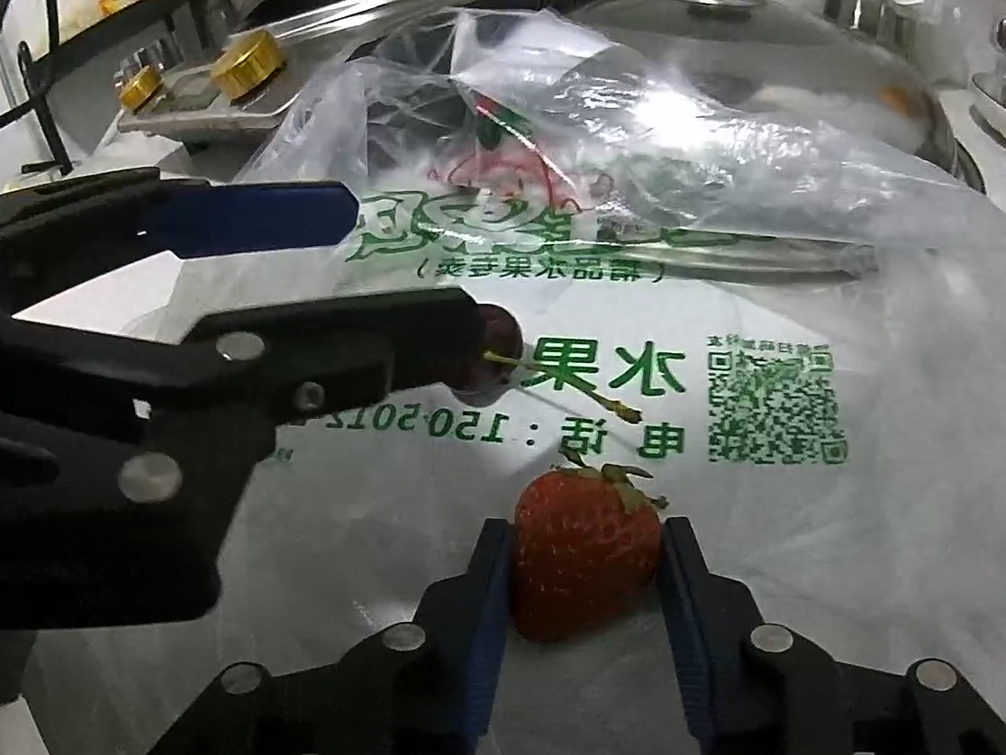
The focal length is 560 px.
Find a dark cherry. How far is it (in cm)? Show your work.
Pixel: (510, 341)
Endpoints: (469, 396), (508, 312)
Span in the image = sqrt((508 - 469)^2 + (396 - 312)^2) = 93 px
Real span ≈ 2.7 cm
Depth = focal length * real span / span in the image = 560 * 2.7 / 93 = 16.3 cm
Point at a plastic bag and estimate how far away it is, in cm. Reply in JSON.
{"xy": [940, 475], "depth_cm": 12.3}
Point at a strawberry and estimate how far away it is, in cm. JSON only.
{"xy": [590, 536], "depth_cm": 10.5}
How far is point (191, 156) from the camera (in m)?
0.370
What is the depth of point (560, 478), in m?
0.114
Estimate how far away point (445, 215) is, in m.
0.204
